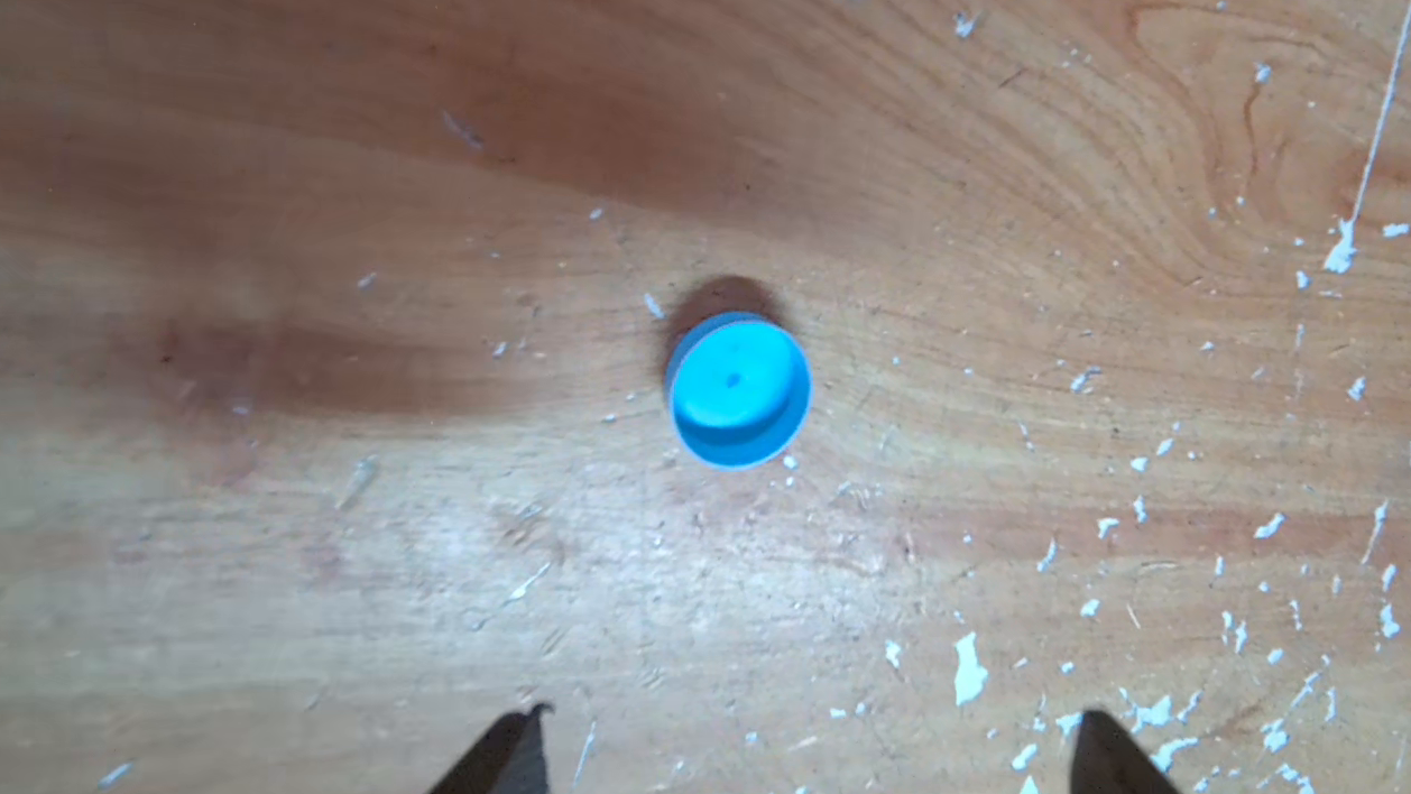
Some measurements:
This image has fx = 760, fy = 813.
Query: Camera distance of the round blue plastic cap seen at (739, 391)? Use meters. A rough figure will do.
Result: Roughly 0.14 m.
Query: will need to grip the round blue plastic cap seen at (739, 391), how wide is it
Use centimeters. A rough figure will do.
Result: Approximately 3 cm.
